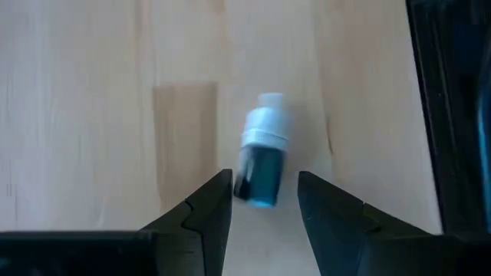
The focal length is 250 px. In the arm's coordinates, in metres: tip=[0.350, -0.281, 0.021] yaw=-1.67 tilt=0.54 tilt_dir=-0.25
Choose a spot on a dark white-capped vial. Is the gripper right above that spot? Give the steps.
Dark white-capped vial: at (265, 138)
Spot straight below the gripper: (269, 183)
Offset right in the picture: about -0.004 m
Offset up in the picture: about 0.018 m
Picture right, in the arm's axes = (cos(yaw), sin(yaw)) = (cos(-1.67), sin(-1.67)) = (-0.099, -0.995)
Picture up, in the arm's axes = (-sin(yaw), cos(yaw)) = (0.995, -0.099)
Move = offset right * picture right + offset up * picture up = -0.004 * (-0.099, -0.995) + 0.018 * (0.995, -0.099) = (0.018, 0.002) m
New position = tip + move = (0.350, -0.281) + (0.018, 0.002) = (0.368, -0.279) m
Length of the move = sqrt(0.018^2 + 0.002^2) = 0.018 m
Lined up (within 0.02 m)? 0.018 < 0.02, so yes
